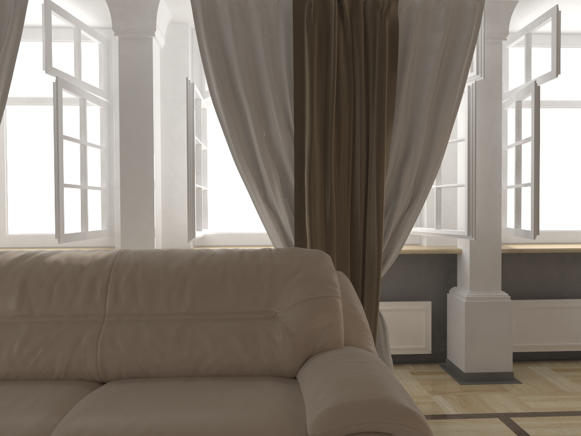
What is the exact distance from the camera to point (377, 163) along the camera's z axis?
8.53 feet

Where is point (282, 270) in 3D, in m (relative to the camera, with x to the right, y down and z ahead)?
(-0.03, 0.21, 1.99)

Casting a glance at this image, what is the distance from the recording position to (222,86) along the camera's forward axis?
265cm

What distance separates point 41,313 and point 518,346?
9.62 feet

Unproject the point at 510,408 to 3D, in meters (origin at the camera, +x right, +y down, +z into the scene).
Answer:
(1.16, 1.01, 2.67)

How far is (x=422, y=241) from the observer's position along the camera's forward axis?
3537mm

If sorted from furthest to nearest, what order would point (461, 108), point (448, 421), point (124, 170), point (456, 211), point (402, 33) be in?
point (456, 211) → point (461, 108) → point (124, 170) → point (402, 33) → point (448, 421)

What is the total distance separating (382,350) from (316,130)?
4.00 ft

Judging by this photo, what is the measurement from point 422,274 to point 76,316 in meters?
2.33

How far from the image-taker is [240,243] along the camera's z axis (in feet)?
11.5

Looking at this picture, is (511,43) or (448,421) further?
(511,43)

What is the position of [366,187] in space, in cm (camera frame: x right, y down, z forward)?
(40, -16, 268)

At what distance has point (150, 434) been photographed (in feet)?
4.47

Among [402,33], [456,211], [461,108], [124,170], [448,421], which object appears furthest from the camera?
[456,211]

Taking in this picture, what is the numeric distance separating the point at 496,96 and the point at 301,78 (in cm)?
131

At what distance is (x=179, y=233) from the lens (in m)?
3.38

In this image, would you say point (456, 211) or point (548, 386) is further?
point (456, 211)

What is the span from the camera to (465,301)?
3066 millimetres

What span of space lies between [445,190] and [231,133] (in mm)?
1615

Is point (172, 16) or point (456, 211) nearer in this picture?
point (172, 16)

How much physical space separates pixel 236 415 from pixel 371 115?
1.72 metres

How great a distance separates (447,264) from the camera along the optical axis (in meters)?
3.48

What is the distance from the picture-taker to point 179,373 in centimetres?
183
